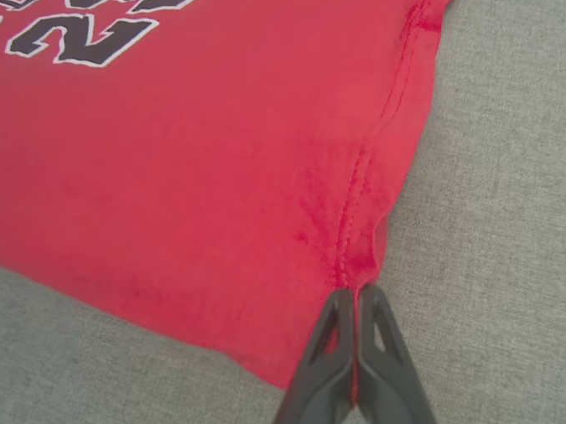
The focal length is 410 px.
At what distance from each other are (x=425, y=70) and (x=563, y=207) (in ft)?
0.274

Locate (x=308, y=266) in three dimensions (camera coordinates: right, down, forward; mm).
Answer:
(8, 19, 144)

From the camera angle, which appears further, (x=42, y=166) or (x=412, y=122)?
(x=42, y=166)

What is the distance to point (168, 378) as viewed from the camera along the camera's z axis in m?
0.142

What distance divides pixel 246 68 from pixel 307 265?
10.2 cm

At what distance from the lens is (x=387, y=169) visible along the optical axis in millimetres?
152

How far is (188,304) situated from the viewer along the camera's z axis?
0.150 metres

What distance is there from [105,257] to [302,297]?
0.249 feet

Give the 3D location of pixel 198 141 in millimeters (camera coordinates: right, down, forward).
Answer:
(-34, -28, 181)

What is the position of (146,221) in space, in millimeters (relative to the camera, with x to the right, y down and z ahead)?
(-51, 4, 166)

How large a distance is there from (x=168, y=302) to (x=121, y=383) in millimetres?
31

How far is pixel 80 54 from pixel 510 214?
20.7 centimetres

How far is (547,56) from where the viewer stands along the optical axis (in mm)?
187

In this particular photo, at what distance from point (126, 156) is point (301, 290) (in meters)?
0.095

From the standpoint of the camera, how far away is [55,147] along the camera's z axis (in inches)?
7.51

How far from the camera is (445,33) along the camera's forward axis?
20.4 centimetres

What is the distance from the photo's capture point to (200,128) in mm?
184

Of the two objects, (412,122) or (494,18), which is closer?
(412,122)

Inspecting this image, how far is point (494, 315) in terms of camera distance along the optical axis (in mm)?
131

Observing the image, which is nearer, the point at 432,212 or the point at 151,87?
the point at 432,212

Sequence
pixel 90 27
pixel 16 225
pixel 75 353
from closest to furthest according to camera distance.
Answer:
1. pixel 75 353
2. pixel 16 225
3. pixel 90 27

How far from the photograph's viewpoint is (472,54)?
0.194 m

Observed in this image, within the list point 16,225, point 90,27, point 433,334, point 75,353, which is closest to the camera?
point 433,334
